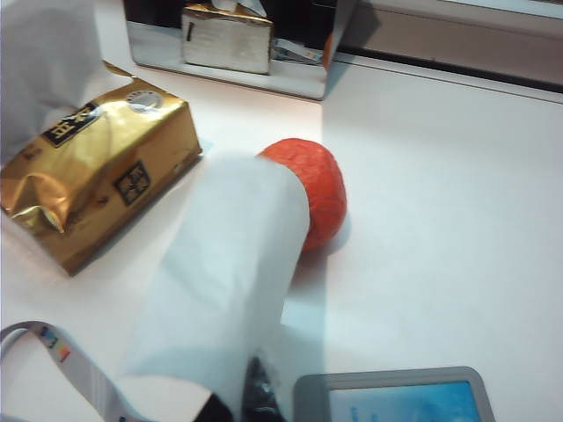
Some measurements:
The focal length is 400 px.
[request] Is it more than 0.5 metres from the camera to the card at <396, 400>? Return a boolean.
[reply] False
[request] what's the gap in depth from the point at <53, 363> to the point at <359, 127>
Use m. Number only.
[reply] 0.120
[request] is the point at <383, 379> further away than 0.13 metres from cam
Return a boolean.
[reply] True
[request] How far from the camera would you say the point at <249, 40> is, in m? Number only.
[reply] 0.363
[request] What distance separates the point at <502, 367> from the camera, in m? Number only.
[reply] 0.237
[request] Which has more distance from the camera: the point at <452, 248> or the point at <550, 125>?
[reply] point at <550, 125>
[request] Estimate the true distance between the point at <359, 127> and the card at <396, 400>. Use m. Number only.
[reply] 0.222
